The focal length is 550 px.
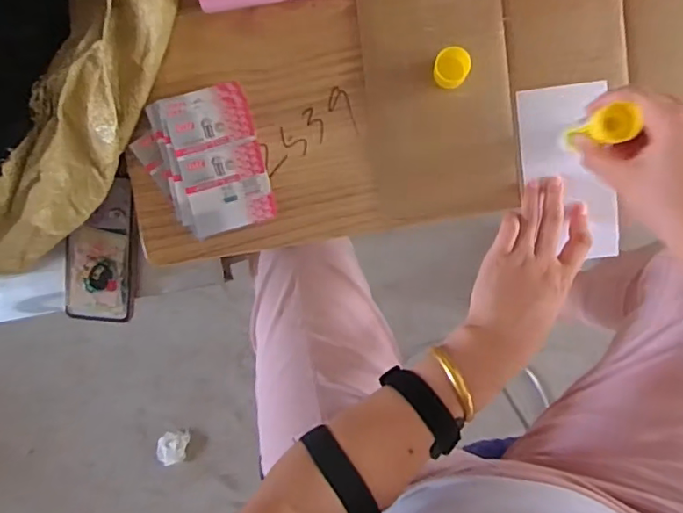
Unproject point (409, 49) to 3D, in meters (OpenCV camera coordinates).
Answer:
(0.063, -0.193, 0.512)

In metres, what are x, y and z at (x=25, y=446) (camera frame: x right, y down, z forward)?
(-0.756, 0.454, 1.312)

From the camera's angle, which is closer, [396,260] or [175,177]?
[175,177]

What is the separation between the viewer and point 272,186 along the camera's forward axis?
53.9 cm

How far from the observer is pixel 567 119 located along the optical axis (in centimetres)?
50.3

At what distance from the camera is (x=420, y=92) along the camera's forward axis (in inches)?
19.91

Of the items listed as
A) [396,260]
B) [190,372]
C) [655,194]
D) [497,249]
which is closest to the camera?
[655,194]

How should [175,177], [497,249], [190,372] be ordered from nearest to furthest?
[497,249] < [175,177] < [190,372]

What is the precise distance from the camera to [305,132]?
21.24 inches

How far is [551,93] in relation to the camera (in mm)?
504

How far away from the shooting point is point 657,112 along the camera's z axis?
1.262 feet

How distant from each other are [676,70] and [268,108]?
1.229ft

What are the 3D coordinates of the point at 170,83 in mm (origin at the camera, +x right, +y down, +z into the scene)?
(-171, -173, 551)

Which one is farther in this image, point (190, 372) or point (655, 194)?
point (190, 372)

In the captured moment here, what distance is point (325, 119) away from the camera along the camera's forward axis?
0.54 metres

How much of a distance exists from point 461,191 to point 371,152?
0.09m

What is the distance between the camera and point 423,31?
51.1 centimetres

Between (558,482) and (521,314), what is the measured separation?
0.15 m

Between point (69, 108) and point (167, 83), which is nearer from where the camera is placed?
point (69, 108)

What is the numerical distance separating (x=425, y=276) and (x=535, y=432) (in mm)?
527

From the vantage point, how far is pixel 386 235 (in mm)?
1069

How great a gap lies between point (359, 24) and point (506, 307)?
296 mm

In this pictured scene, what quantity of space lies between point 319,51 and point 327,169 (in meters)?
0.11
